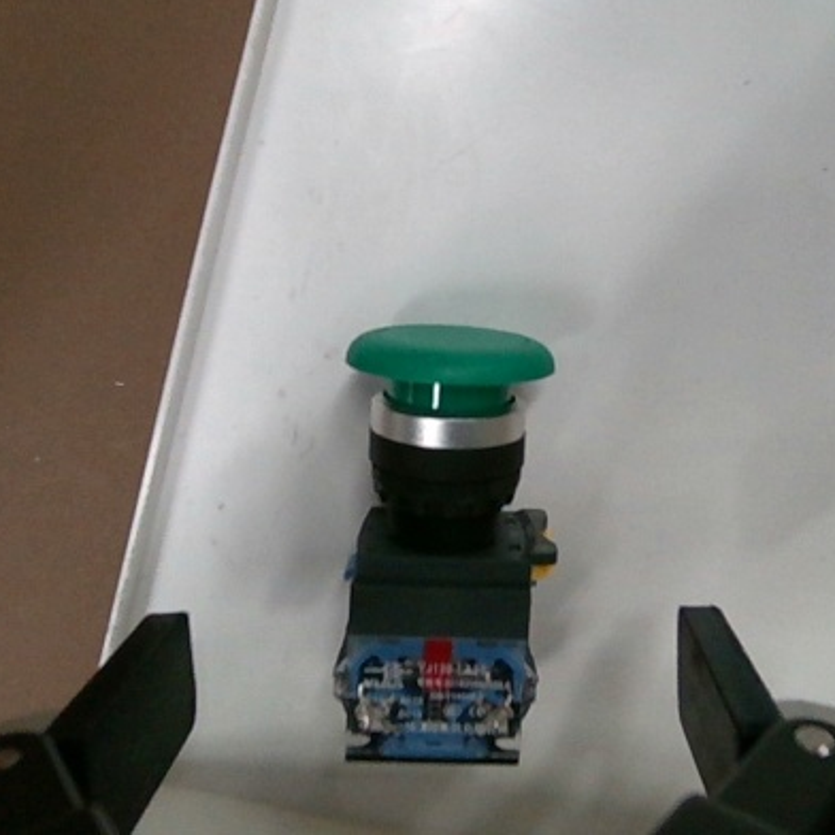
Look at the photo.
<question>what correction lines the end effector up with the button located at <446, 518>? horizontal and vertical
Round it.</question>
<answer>You'd go 0 in right and 1 in up.</answer>
